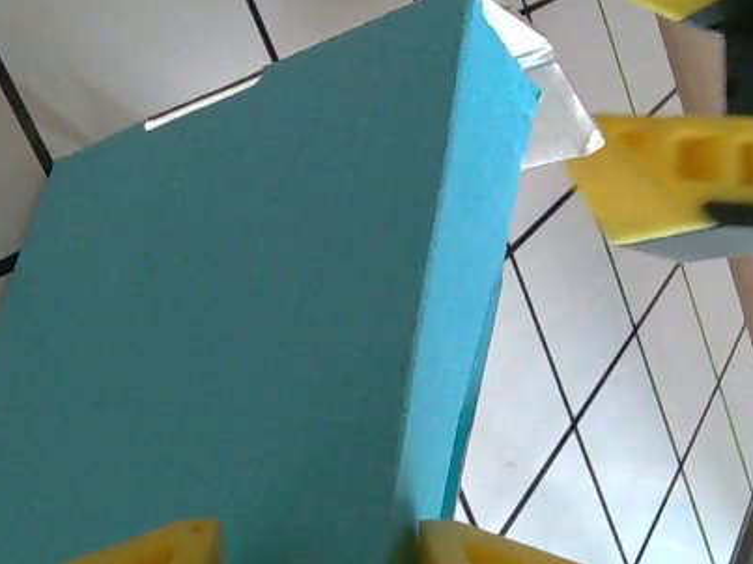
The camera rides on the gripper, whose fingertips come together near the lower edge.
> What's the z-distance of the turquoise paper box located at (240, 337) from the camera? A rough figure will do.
4 in
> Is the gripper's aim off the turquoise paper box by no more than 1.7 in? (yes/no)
yes
